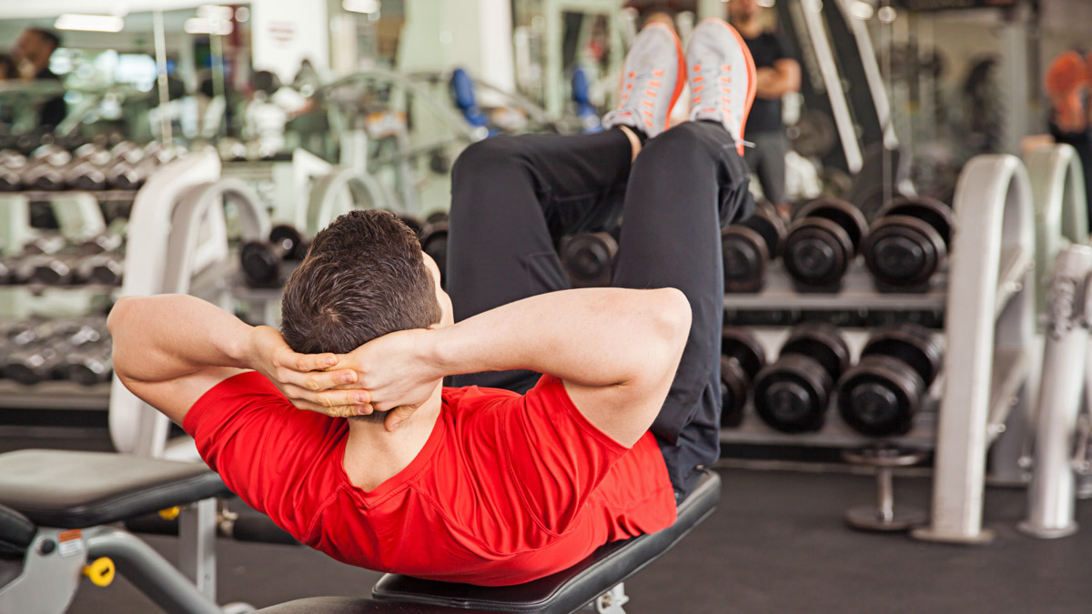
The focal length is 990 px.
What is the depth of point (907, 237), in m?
2.615
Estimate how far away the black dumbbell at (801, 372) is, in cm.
271.1
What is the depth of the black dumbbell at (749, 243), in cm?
283.4
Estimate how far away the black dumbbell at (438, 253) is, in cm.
297.2
